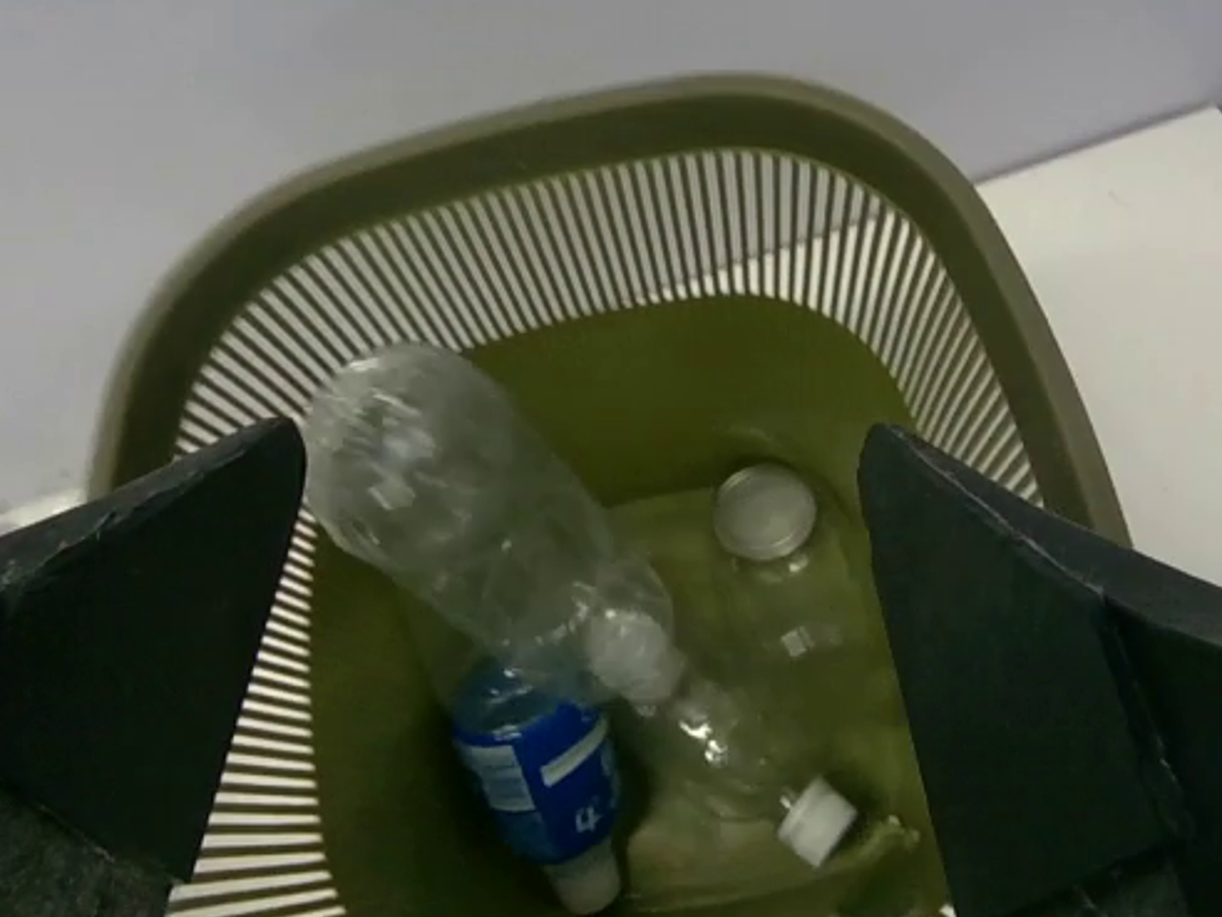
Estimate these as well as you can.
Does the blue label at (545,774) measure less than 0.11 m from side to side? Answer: yes
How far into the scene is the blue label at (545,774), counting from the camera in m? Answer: 0.39
